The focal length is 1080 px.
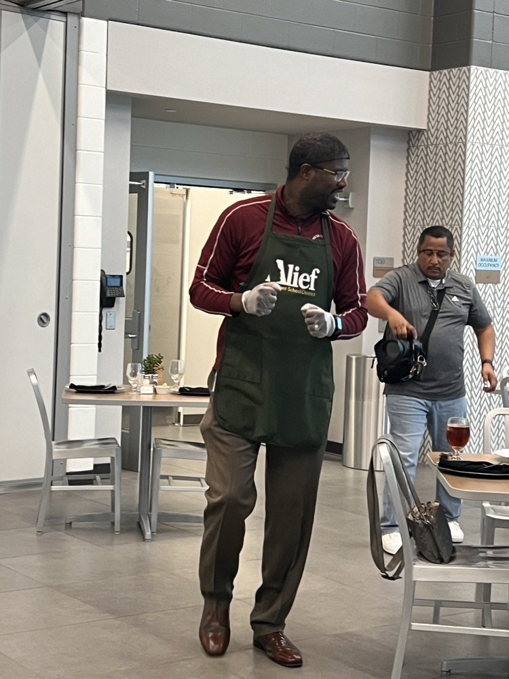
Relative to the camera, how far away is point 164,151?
28.4 ft

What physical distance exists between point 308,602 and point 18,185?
3399 millimetres

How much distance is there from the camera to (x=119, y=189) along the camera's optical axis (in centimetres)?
751

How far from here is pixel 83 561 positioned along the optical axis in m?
5.16

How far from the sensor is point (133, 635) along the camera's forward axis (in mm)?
4066

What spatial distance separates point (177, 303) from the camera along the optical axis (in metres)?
10.1

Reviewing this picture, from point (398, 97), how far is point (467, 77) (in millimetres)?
547

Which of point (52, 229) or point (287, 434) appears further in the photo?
point (52, 229)

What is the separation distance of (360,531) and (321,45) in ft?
12.4

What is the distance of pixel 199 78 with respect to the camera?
744 cm

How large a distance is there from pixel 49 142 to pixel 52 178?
229mm

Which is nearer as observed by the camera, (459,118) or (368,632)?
(368,632)

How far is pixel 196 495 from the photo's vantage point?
22.6ft

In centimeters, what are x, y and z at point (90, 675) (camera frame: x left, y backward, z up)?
(55, -361, -112)

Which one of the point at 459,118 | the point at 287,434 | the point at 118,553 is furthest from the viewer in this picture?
the point at 459,118

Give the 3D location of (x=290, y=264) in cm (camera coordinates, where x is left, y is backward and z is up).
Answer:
(-12, -371, 26)

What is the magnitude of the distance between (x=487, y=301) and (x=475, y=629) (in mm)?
5420

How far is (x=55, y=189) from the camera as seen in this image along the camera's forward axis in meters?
6.88

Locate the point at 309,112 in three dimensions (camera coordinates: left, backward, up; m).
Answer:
(-0.41, -7.96, 1.67)

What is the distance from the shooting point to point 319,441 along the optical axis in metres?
3.76

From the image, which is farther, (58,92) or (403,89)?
(403,89)

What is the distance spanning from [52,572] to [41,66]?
10.9 feet

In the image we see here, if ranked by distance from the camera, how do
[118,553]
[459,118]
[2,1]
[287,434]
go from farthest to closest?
[459,118], [2,1], [118,553], [287,434]
